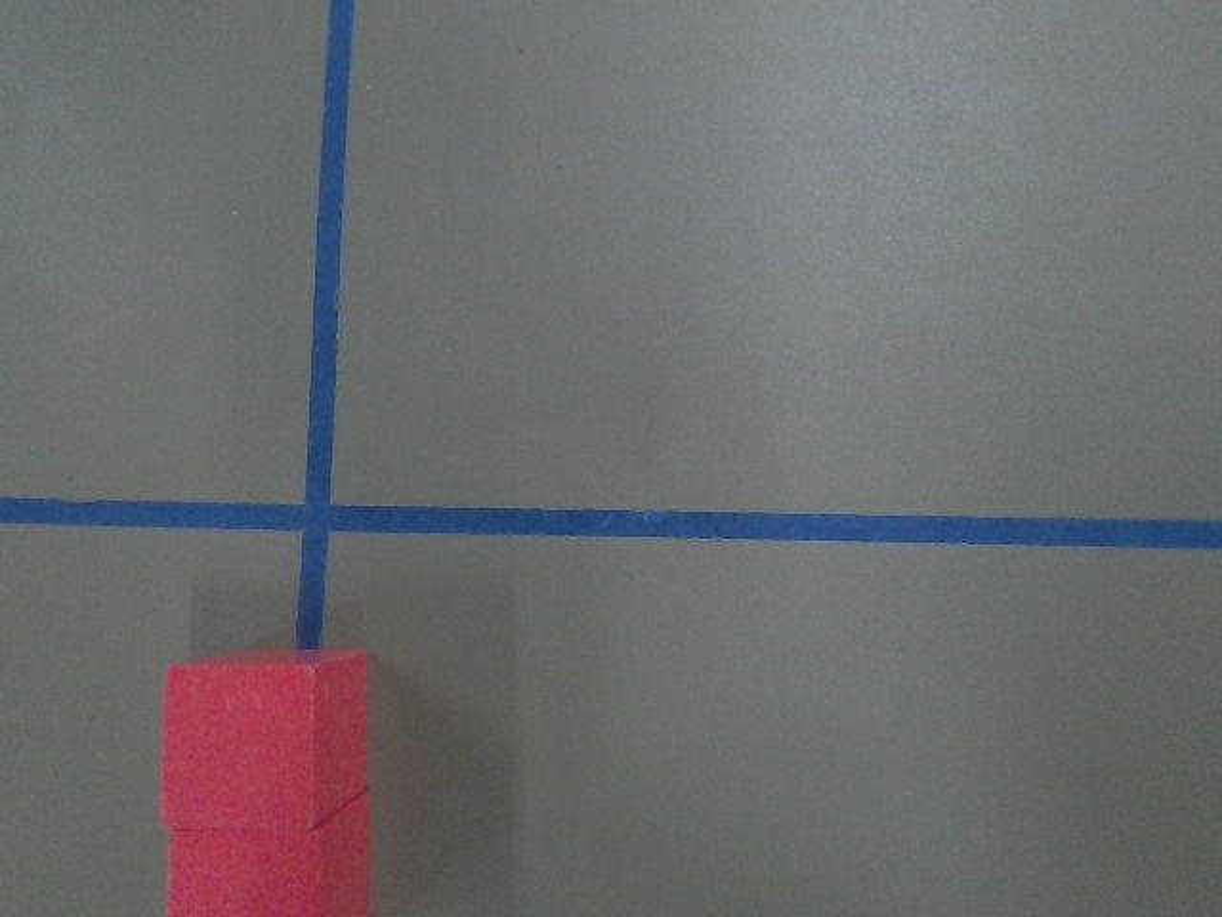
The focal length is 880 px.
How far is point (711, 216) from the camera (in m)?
0.337
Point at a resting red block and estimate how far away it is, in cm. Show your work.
Pixel: (264, 749)
Opposite edges: (165, 740), (365, 740)
Size in pixels = 365 - 165 = 200 px
Real size ≈ 6.5 cm
Depth = focal length * real size / size in pixels = 880 * 6.5 / 200 = 28.6 cm
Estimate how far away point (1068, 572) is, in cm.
31.3
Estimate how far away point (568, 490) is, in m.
0.329
